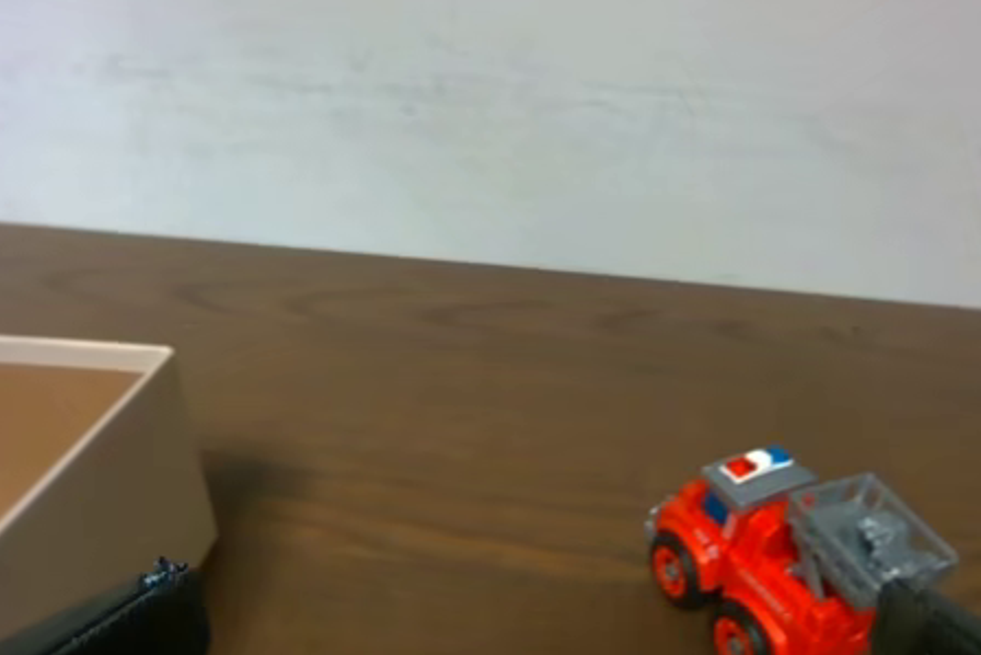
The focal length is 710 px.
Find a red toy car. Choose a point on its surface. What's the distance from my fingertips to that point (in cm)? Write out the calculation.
Where the fingertips would meet: pixel (530, 628), depth ≈ 9.5 cm
Red toy car: pixel (780, 544), depth ≈ 26.5 cm
Forward = object depth - fingertip depth = 26.5 - 9.5 = 17.0 cm
Right of the fingertips ≈ 9.3 cm
Down from the fingertips ≈ 3.1 cm
Straight-line distance = √(forward² + right² + down²) = √(17.0² + 9.3² + 3.1²) = 19.6 cm
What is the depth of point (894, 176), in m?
0.536
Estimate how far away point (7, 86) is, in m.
0.584
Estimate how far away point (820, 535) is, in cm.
24.3
